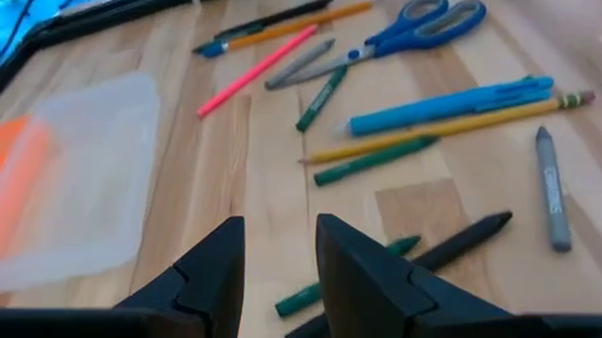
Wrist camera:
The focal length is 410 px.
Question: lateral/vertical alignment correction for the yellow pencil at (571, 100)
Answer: Translate 197 mm to the right and 7 mm up.

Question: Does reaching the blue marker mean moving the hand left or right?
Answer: For the blue marker, it's right.

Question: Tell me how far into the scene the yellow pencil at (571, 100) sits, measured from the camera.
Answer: 254 mm.

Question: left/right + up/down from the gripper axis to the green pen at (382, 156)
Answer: The sideways and vertical offset from the gripper's axis to the green pen at (382, 156) is 82 mm to the right and 32 mm down.

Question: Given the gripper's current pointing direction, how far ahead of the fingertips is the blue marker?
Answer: Close to 176 mm.

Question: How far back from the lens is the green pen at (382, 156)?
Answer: Depth: 271 mm.

